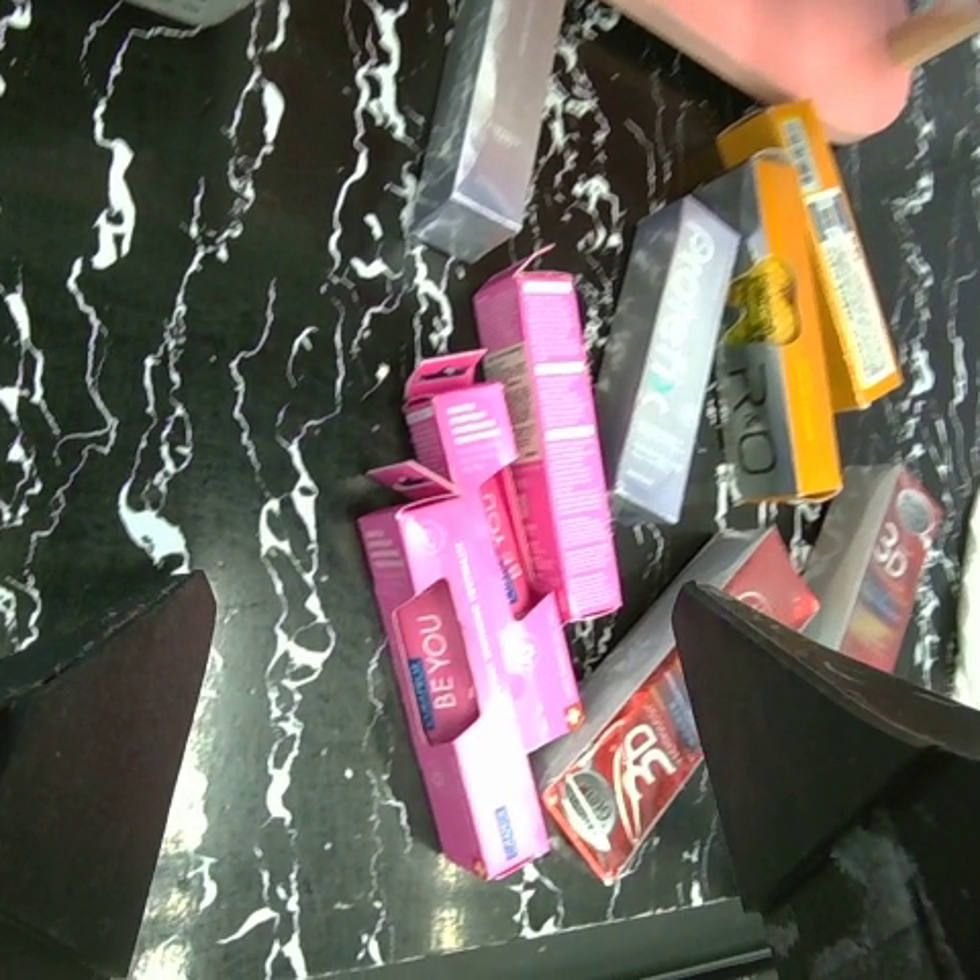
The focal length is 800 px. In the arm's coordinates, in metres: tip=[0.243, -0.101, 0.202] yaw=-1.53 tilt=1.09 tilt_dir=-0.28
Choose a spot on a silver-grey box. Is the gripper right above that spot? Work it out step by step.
Silver-grey box: at (476, 182)
Where the gripper would land: (202, 599)
Gap right in the image ≈ 0.093 m
Gap up in the image ≈ 0.178 m
Image right, in the arm's axes = (cos(yaw), sin(yaw)) = (cos(-1.53), sin(-1.53)) = (0.041, -0.999)
Image up, in the arm's axes = (-sin(yaw), cos(yaw)) = (0.999, 0.041)
Move = gap right · image right + gap up · image up = 0.093 · (0.041, -0.999) + 0.178 · (0.999, 0.041) = (0.182, -0.086) m
Goal = tip + move = (0.243, -0.101) + (0.182, -0.086) = (0.425, -0.187) m
Distance to move = √(0.182² + (-0.086)²) = 0.201 m
Lined up (within 0.02 m)? 0.201 ≥ 0.02, so no
